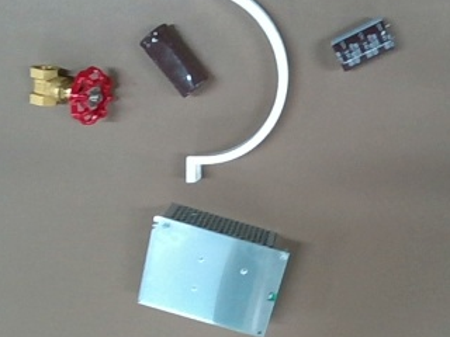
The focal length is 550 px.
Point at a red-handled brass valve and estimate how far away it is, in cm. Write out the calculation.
Pixel: (87, 91)
Edges: (31, 93), (113, 96)
Apparent size = sqrt((113 - 31)**2 + (96 - 93)**2) = 82 px
Real size ~ 7.4 cm
Depth = focal length * real size / apparent size = 550 * 7.4 / 82 = 49.6 cm
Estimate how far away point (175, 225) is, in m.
0.506
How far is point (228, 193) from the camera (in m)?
0.533
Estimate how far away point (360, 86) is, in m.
0.489
